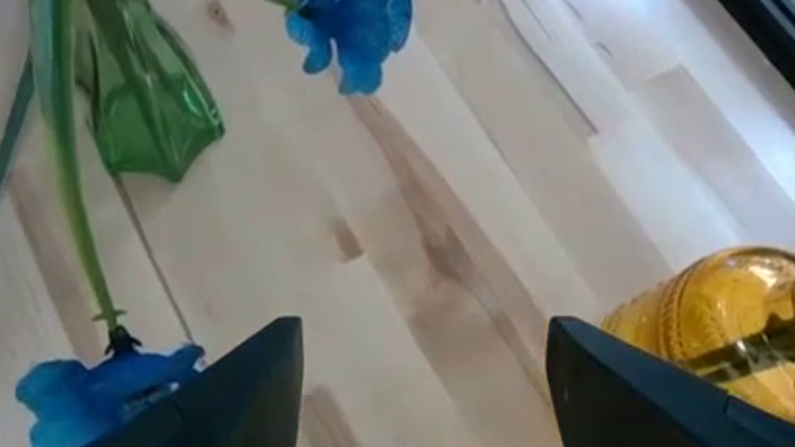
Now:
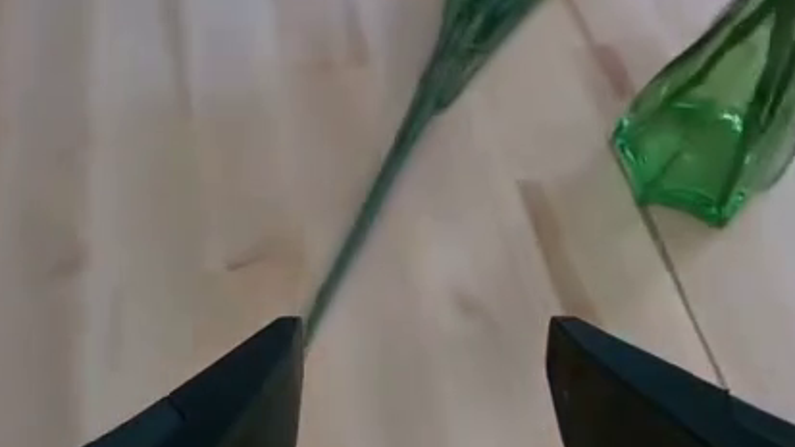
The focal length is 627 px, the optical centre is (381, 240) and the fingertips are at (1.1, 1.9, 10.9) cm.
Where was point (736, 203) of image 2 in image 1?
[183, 156]
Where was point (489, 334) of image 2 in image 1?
out of view
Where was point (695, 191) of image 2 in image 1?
[144, 157]
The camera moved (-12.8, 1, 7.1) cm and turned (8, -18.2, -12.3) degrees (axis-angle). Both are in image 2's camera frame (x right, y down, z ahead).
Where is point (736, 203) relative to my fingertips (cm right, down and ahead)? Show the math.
Match in image 1: (183, 156)
Lens distortion: small
Corrected for the turn = (183, 156) rotated by (-8, 18.2, 12.3) degrees = (400, 229)
Shift in x = 400 - 736 = -336 px
Pixels from centre = 400 - 381 = 19 px
Depth = (focal length * move right - pixels from centre * move ahead) / shift = (627 * (-12.8) - 19 * 7.1) / (-336) = (-8025.6 - 134.9) / (-336) = -8160.5 / (-336) = 24.3 cm
Right of the camera = (x - centre x) * depth / focal length = (736 - 381) * 24.3 / 627 = 13.8 cm
Down from the camera = (y - centre y) * depth / focal length = (203 - 240) * 24.3 / 627 = -1.4 cm
From the fingertips = (right, down, depth) - fingertips = (13.8, -1.4, 24.3) - (1.1, 1.9, 10.9) = (12.7, -3.3, 13.4) cm
Would closing now pinch that exact spot? no
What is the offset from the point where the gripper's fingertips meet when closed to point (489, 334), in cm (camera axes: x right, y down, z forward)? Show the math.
Match in image 1: out of view, so can't triangulate
Estimated depth ≈ 23.0 cm
Right of the camera = (x - centre x) * depth / focal length = (489 - 381) * 23.0 / 627 = 4.0 cm
Down from the camera = (y - centre y) * depth / focal length = (334 - 240) * 23.0 / 627 = 3.4 cm
From the fingertips = (right, down, depth) - fingertips = (4.0, 3.4, 23.0) - (1.1, 1.9, 10.9) = (2.9, 1.5, 12.1) cm
Would closing now pinch that exact spot? no
